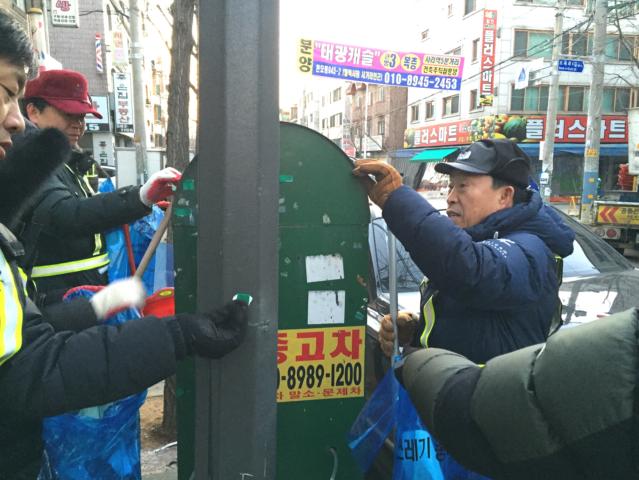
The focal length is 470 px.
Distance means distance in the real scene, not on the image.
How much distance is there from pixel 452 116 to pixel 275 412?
1050 inches

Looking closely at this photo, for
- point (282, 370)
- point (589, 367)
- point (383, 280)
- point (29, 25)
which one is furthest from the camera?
point (29, 25)

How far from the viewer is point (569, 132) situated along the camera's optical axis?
76.0 feet

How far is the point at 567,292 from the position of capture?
11.0ft

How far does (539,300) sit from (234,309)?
3.51ft

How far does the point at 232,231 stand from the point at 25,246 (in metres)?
0.86

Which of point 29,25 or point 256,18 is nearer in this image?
point 256,18

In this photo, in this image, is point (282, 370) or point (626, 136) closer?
point (282, 370)

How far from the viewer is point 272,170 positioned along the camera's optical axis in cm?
126

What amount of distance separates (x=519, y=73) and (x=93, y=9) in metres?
18.2

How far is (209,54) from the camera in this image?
1.20 metres

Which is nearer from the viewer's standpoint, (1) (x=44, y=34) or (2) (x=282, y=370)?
(2) (x=282, y=370)

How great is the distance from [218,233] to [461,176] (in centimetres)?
102

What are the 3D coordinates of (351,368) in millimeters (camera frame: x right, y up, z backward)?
(145, -577, -2115)

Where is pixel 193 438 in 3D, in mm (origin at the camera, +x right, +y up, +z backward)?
(-559, -880, -2078)

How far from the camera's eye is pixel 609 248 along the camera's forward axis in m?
4.24

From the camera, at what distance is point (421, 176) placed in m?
10.4

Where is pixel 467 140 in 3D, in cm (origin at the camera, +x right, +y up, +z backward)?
(769, 513, -2430)

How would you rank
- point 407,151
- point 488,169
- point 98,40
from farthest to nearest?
point 407,151, point 98,40, point 488,169

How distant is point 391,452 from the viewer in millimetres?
2525

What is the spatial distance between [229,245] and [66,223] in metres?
1.30

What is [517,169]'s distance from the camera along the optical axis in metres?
1.75

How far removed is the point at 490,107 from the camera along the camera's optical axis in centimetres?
2331
